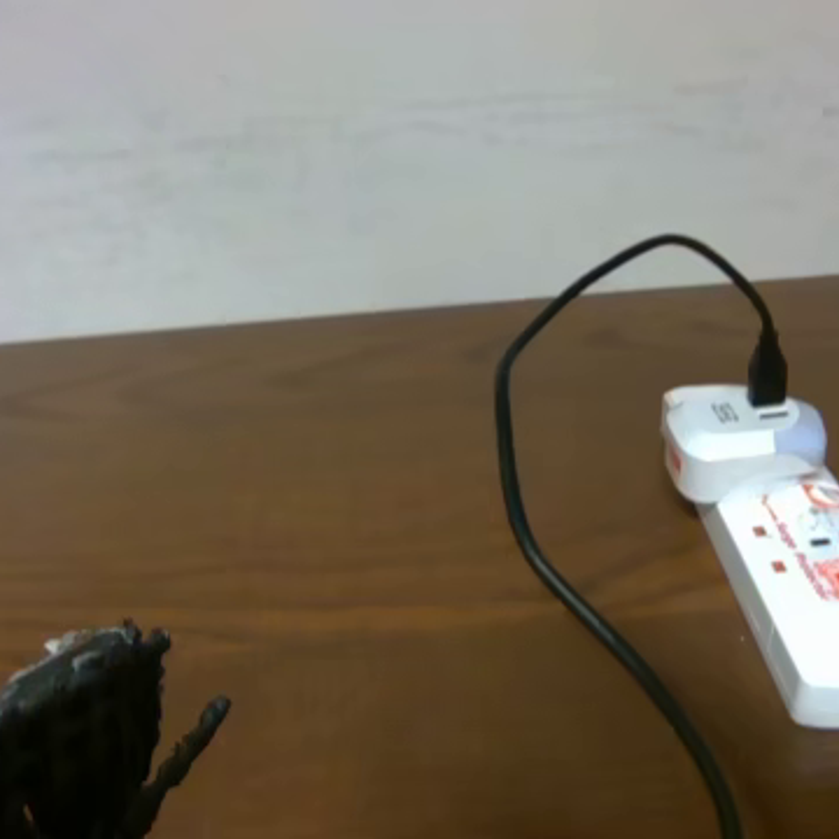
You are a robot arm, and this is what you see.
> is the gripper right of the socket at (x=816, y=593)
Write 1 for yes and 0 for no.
0
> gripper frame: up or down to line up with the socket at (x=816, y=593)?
Down.
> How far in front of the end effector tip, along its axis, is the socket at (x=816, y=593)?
170 millimetres.
